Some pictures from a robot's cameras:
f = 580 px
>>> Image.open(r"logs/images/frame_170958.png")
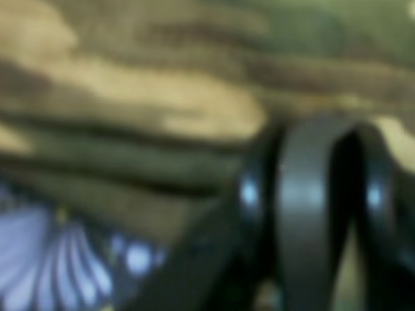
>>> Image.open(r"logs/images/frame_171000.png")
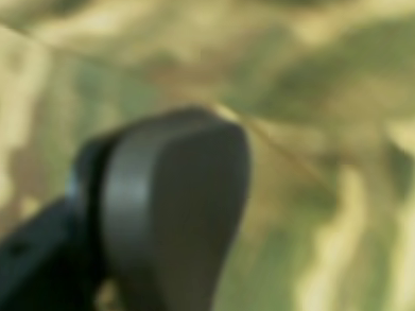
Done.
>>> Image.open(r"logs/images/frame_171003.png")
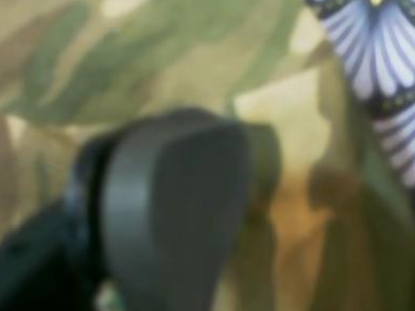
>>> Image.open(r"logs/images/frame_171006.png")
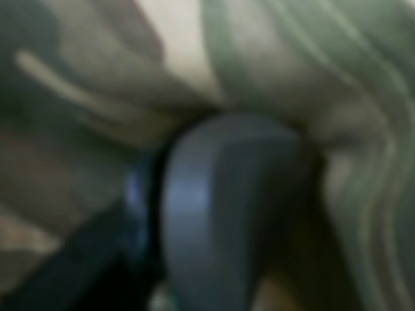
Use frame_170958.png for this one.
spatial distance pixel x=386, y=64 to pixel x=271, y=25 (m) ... 0.027
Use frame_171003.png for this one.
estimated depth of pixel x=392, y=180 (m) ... 0.131
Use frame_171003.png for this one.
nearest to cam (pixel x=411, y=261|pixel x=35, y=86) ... pixel x=411, y=261
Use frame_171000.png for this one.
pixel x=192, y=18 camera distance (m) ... 0.203
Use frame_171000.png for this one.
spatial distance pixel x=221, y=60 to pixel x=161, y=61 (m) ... 0.021
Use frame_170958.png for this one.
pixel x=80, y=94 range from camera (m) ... 0.129
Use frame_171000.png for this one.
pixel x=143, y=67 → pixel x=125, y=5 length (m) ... 0.021
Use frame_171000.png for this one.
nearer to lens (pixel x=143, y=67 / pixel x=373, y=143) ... pixel x=373, y=143
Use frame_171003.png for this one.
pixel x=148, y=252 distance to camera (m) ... 0.080
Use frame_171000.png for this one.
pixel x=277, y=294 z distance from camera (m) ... 0.185
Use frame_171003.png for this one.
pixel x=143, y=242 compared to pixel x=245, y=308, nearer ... pixel x=143, y=242
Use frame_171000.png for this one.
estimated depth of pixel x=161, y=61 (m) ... 0.207
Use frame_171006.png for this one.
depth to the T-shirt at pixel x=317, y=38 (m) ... 0.082
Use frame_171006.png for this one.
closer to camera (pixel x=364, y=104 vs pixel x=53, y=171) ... pixel x=364, y=104
